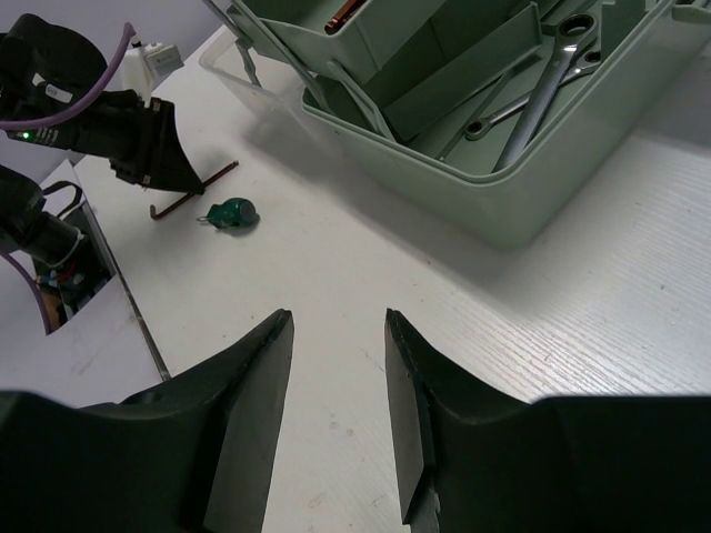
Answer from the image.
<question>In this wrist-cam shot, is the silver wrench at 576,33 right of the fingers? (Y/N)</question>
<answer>Y</answer>
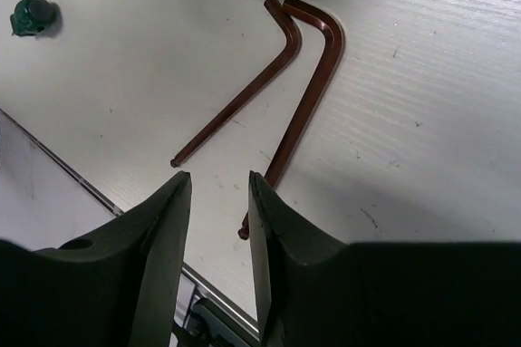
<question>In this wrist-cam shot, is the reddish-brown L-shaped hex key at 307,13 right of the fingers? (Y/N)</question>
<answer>Y</answer>
